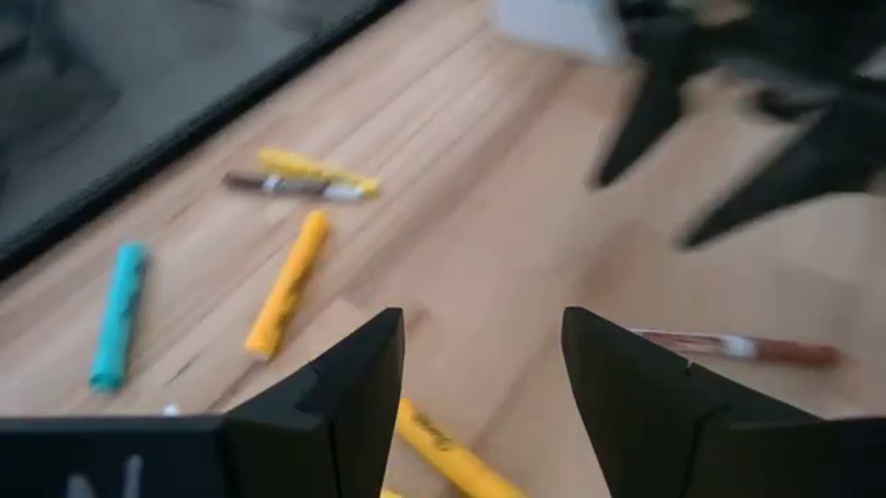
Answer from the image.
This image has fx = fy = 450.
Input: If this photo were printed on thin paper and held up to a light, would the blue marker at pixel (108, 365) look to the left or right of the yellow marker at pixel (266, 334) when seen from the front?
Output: Left
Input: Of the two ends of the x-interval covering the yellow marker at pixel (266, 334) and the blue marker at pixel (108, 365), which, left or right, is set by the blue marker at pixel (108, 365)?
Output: Left
